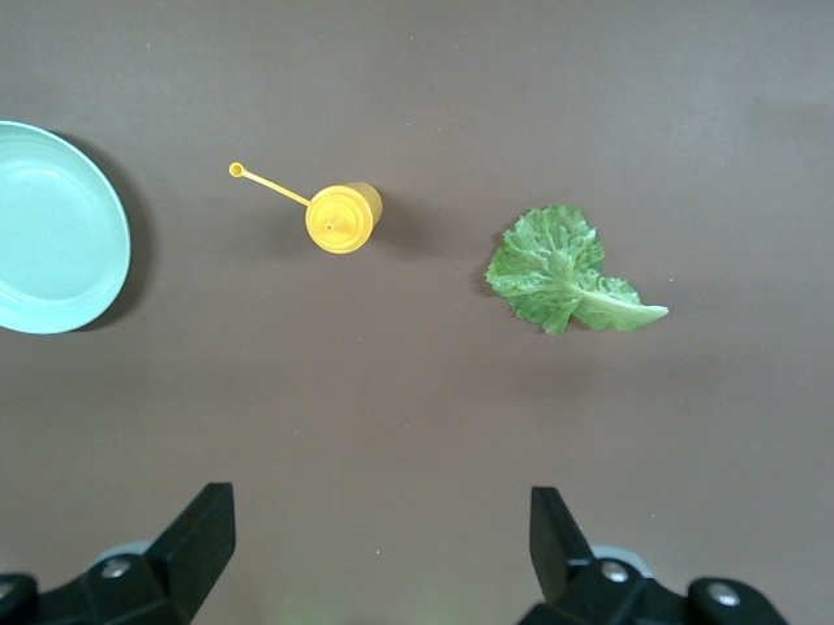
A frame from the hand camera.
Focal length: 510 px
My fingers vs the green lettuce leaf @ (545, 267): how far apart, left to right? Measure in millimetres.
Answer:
135 mm to the right
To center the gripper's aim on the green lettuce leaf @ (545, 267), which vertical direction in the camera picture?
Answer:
up
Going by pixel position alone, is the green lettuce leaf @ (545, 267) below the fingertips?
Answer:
no
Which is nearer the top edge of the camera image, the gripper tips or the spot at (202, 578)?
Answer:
the gripper tips
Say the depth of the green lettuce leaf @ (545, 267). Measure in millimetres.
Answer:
490 mm
